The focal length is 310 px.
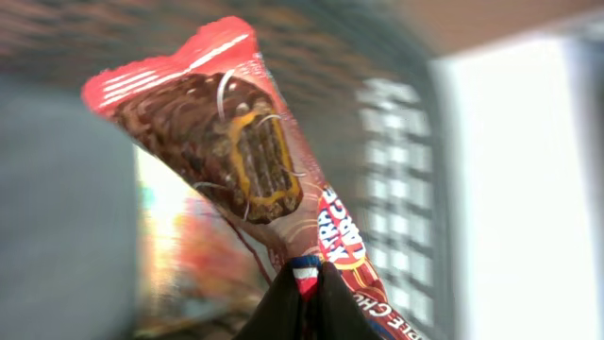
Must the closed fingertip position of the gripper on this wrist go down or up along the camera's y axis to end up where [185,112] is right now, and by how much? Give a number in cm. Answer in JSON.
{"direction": "up", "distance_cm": 5.2}

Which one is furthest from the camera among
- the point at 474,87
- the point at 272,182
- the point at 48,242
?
the point at 474,87

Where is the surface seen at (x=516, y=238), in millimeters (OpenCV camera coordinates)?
(346, 111, 493)

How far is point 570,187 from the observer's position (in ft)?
1.487

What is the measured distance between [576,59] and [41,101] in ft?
2.157

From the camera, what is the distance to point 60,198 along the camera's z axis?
25.8cm

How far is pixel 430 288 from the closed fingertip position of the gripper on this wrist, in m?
0.226

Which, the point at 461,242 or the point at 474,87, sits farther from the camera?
the point at 474,87

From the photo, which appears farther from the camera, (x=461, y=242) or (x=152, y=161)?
(x=152, y=161)

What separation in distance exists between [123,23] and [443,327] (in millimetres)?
340

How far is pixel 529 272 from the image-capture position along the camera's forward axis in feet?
1.566

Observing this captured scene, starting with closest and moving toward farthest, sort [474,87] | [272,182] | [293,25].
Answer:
[272,182]
[293,25]
[474,87]

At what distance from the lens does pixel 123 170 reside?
0.959 feet

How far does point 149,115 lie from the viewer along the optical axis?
3.80 inches

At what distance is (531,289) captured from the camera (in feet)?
1.554

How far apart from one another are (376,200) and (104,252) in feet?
0.858

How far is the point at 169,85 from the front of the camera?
0.099 metres

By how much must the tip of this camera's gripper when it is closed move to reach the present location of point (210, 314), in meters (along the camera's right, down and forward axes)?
(-0.097, 0.119, 0.226)

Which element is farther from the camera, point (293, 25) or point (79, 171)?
point (79, 171)

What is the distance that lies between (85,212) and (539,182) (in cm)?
60.1

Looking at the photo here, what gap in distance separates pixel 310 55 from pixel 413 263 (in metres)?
0.209

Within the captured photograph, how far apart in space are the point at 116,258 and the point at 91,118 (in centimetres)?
13.0

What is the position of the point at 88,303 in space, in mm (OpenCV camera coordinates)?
(-185, 114, 260)

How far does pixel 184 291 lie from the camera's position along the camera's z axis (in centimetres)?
30.4

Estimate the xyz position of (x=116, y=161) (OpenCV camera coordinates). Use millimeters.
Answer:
(-178, -9, 289)

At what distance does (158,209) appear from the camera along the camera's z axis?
0.302 meters

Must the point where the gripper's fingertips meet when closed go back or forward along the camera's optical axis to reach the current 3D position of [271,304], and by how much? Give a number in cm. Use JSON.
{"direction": "back", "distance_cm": 2.7}
